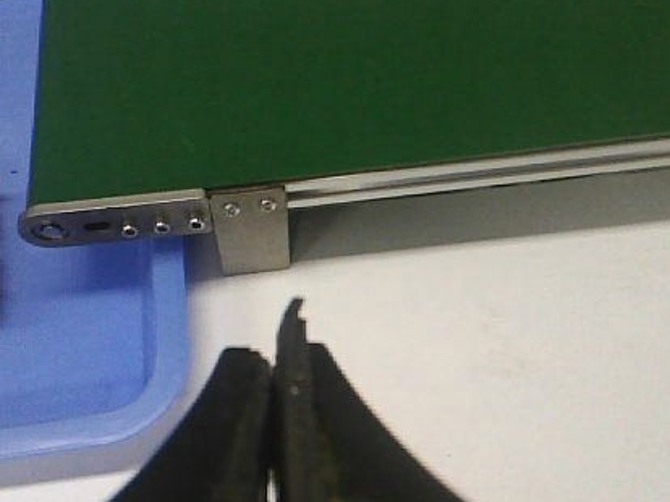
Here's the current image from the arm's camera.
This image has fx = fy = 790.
Let me know the depth of the point at <75, 165>. Give it in centimetres. A rough figure will do. Answer in JSON. Answer: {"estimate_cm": 34}
Is the point at <597, 182> nearer to the camera than the point at <619, 473>, or the other way round? Answer in JSON. Answer: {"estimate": "point at <619, 473>"}
Estimate the camera's range to the point at <195, 88>. Give it in centimetres. A rough figure will do. Answer in JSON. Answer: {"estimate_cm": 36}
I want to know how far the point at <60, 4> is from the camera. Give it in centimetres. A rough figure will do. Answer in JSON. Answer: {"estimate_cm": 39}
i need the depth for the point at <631, 418>
Give it in centimetres. A rough figure will do. Answer in JSON. Answer: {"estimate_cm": 36}
Checking: how far is the point at <75, 165> from the point at <631, 418>, in centimetres? A rough figure will do. Answer in JSON. Answer: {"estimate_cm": 26}
